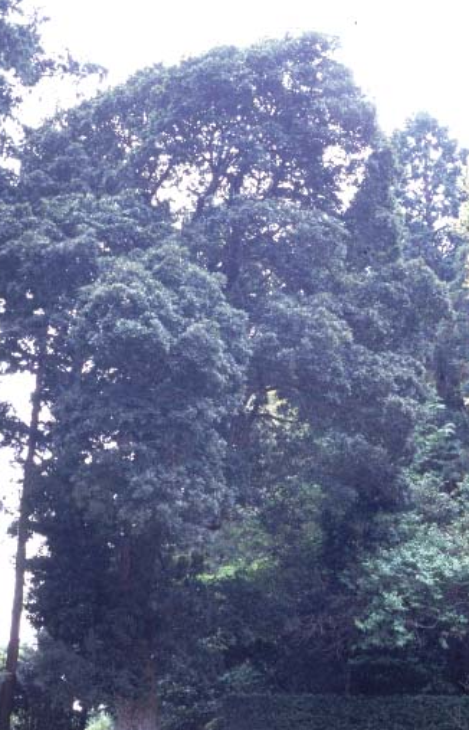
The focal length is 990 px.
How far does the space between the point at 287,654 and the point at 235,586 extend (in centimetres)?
303

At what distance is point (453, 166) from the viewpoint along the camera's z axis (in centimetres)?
3068

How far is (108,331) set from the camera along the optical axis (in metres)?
14.6

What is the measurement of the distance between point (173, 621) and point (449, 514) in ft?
22.2

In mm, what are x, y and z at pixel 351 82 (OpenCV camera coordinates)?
(2241, -5388, 19022)

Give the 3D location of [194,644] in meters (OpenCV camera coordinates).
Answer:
(-0.69, 4.90, 17.21)

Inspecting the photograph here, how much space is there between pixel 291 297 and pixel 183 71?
482 cm

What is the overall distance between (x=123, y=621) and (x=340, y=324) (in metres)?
6.20

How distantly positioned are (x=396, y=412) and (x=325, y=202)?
4634mm

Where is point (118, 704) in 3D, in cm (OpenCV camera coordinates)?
(-203, 596, 1718)

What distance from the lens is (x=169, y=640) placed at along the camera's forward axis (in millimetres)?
16730

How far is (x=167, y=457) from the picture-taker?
1486 cm

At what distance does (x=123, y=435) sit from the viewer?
15032 mm

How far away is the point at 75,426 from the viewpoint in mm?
15336

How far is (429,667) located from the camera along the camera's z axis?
1892 cm

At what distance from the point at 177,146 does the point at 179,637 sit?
8970 millimetres

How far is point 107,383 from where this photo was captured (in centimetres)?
1540

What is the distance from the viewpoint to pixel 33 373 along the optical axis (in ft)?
60.8
